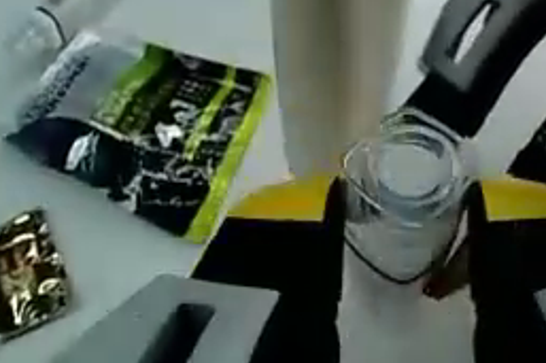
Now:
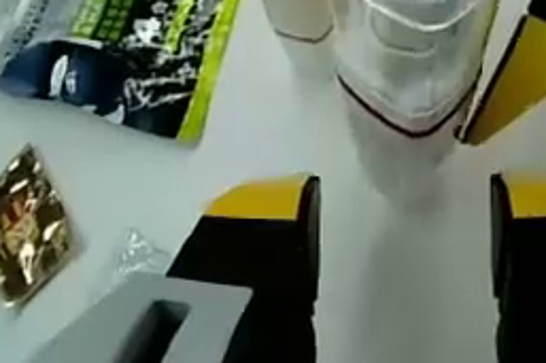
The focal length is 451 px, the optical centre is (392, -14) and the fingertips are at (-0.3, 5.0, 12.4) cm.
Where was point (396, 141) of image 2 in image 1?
[381, 284]
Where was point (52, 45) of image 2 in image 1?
[72, 123]
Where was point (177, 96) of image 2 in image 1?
[187, 202]
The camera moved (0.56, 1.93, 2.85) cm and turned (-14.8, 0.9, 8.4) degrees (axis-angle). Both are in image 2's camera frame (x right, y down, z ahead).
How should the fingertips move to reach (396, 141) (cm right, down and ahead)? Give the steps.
In image 1: (381, 284)
Lens distortion: too large to triangulate
Estimated depth ≈ 10.8 cm
Right of the camera ≈ 0.1 cm
Down from the camera ≈ 3.9 cm
Offset = (right, down, depth) - fingertips = (0.1, 3.9, 10.8) - (-0.3, 5.0, 12.4) = (0.4, -1.1, -1.6) cm
Is that point where the fingertips would close? maybe
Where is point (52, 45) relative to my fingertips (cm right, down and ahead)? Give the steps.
In image 1: (72, 123)
Lens distortion: too large to triangulate
Estimated depth ≈ 19.5 cm
Right of the camera ≈ -18.8 cm
Down from the camera ≈ 3.3 cm
Offset = (right, down, depth) - fingertips = (-18.8, 3.3, 19.5) - (-0.3, 5.0, 12.4) = (-18.5, -1.7, 7.1) cm
Is that point where the fingertips would close? no
